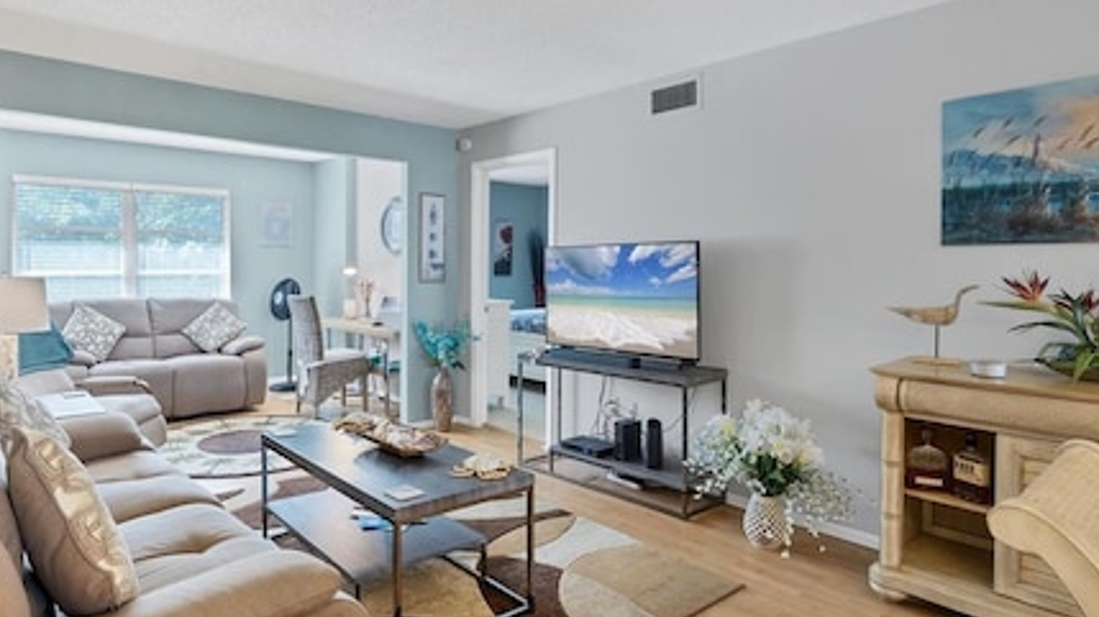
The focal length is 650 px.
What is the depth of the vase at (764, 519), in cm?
300.7
